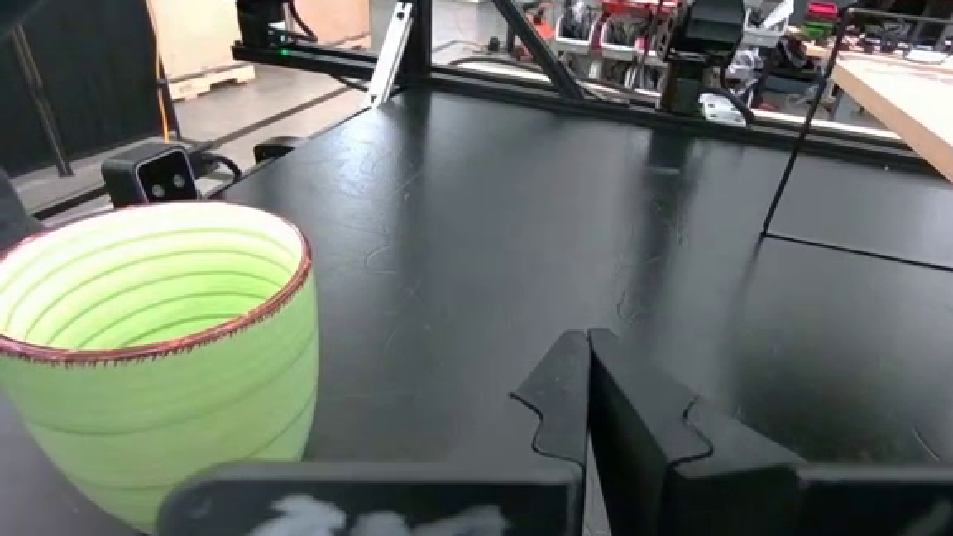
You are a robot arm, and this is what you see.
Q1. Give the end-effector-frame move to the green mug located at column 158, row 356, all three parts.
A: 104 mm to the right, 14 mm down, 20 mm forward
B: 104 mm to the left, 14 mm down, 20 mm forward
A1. B

